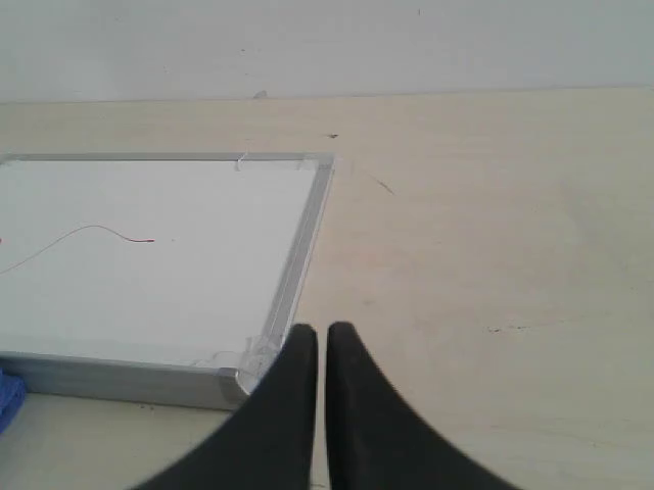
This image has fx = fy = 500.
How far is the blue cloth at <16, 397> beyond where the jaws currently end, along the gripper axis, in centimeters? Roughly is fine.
~16 cm
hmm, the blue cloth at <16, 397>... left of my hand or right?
left
